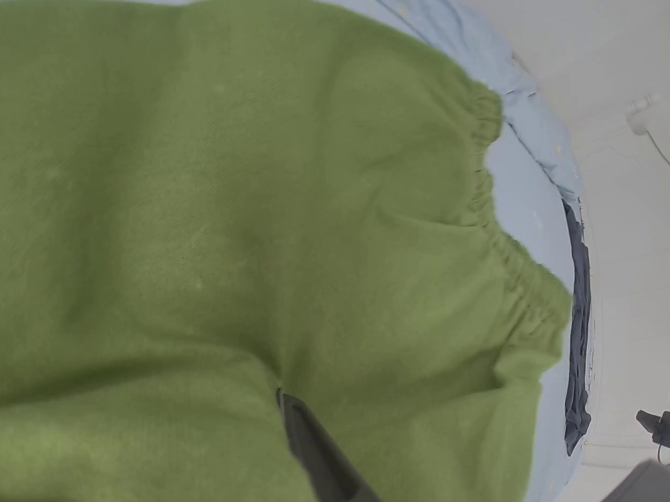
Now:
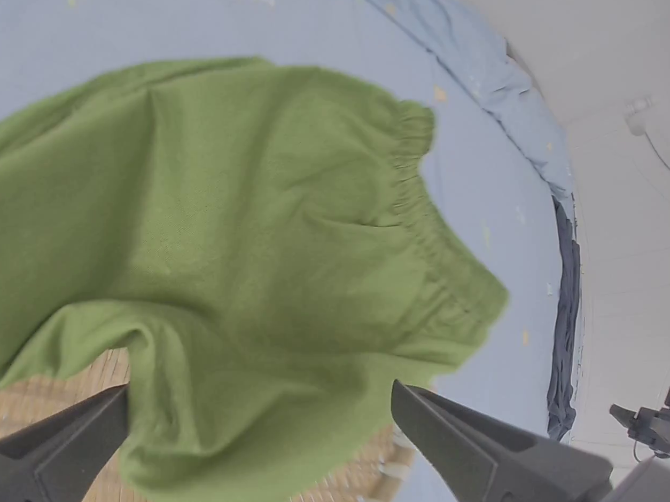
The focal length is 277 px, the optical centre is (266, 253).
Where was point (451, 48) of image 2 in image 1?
[464, 49]
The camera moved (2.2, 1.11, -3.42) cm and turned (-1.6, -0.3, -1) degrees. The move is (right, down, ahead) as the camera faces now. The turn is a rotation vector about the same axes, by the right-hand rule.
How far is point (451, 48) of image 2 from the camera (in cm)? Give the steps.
Same point in image 1: (464, 49)
Lens distortion: too large to triangulate
Depth by eye ≈ 40.1 cm
